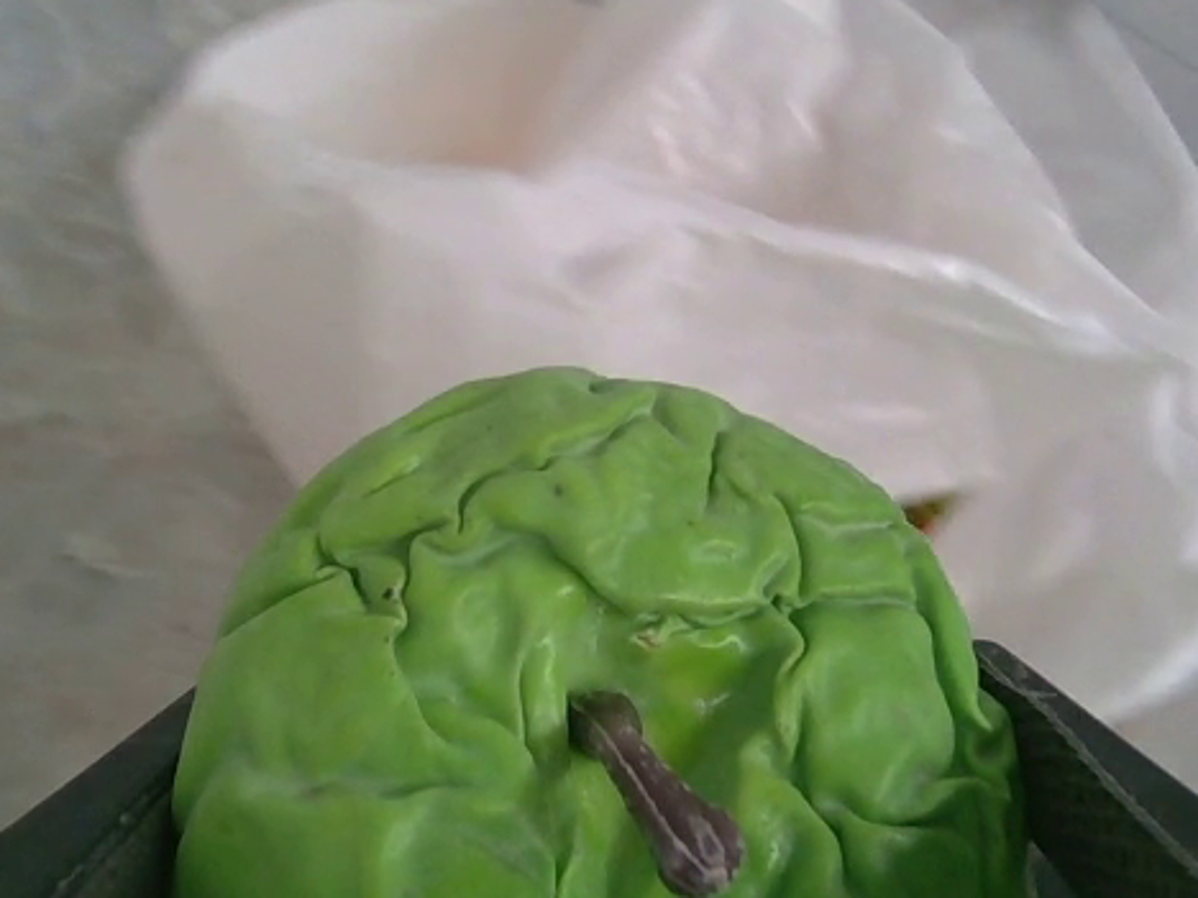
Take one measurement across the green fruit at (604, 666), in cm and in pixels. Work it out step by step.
Actual span ≈ 6.2 cm
Edge pixels: (206, 666), (974, 666)
Span in the image = 974 − 206 = 768 px
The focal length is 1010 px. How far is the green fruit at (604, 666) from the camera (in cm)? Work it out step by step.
Distance = focal length × actual span / span in the image = 1010 × 6.2 / 768 = 8.2 cm
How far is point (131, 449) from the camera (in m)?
0.317
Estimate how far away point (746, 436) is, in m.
0.096
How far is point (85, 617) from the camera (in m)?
0.280
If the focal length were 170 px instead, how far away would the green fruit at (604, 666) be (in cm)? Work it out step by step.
Distance = focal length × actual span / span in the image = 170 × 6.2 / 768 = 1.4 cm
